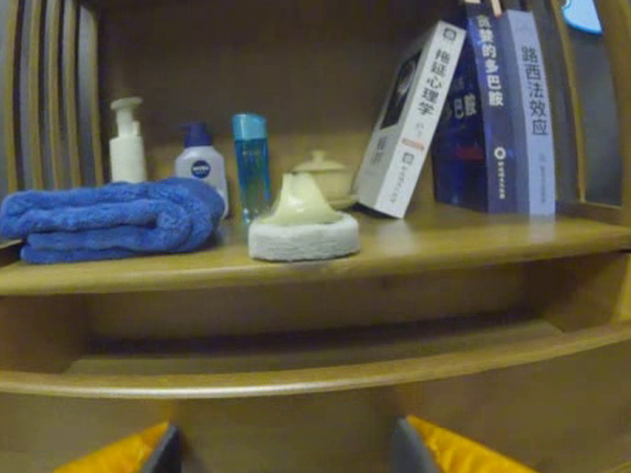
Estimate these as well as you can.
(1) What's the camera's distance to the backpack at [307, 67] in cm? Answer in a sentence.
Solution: This image doesn't seem to have a backpack in it.
